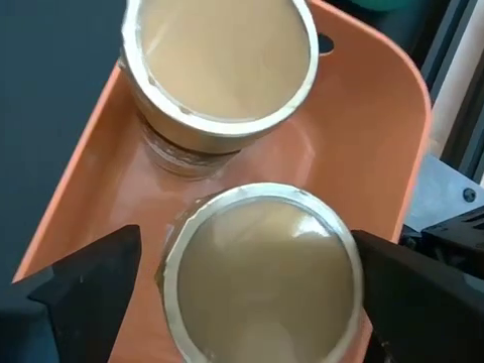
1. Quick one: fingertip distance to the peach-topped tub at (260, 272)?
2.0 centimetres.
